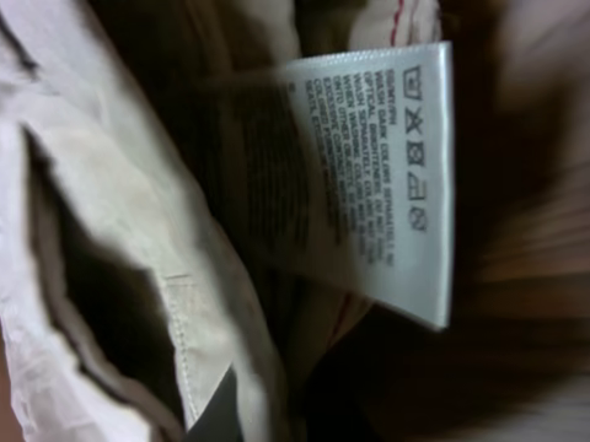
> Could you estimate how much farther the point at [387, 334] is from the camera than the point at [552, 187] in centimetres? Use a full sentence.
The point at [387, 334] is more remote from the camera than the point at [552, 187] by 4.3 cm.
> Between the point at [489, 146] and the point at [510, 418], which is at greater depth? Use a full sentence.
Looking at the point at [489, 146] and the point at [510, 418], the one further back is the point at [510, 418].
> Depth estimate for the point at [486, 311], please. Report lengths in centimetres. Use a full sentence.
The z-distance from the camera to the point at [486, 311] is 11.8 cm.
> what depth is the point at [481, 232] at
Report lengths in centimetres. Tell me briefly.
The point at [481, 232] sits 11.2 cm from the camera.
> From the point at [531, 322], how far is the point at [481, 232] in centimetres? Use a full sentence.
The point at [481, 232] lies at a distance from the point at [531, 322] of about 2.8 cm.
> How much distance separates the camera from the point at [531, 322] in centimetres? Tell me briefly.
The depth at the point at [531, 322] is 11.1 cm.
